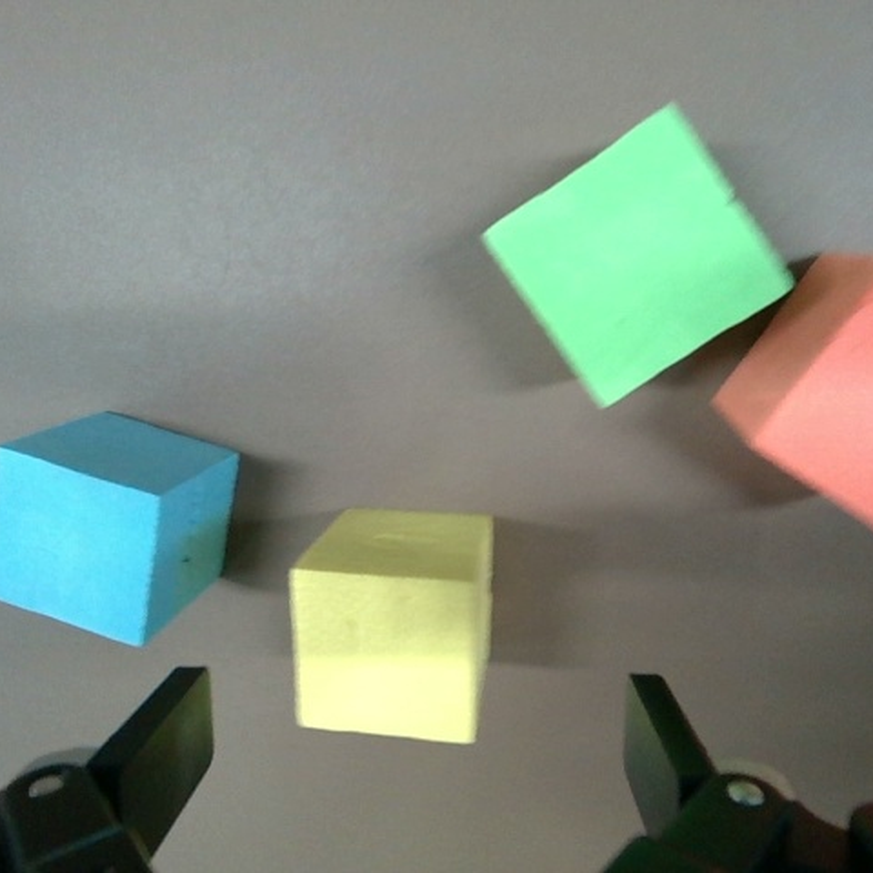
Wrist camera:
In the picture, does the light-blue cube located at (113, 504) sit to the left or to the right of the jaws of the gripper?
left
Compared with the light-blue cube located at (113, 504), is the yellow cube located at (391, 590) further right or left in the photo?
right
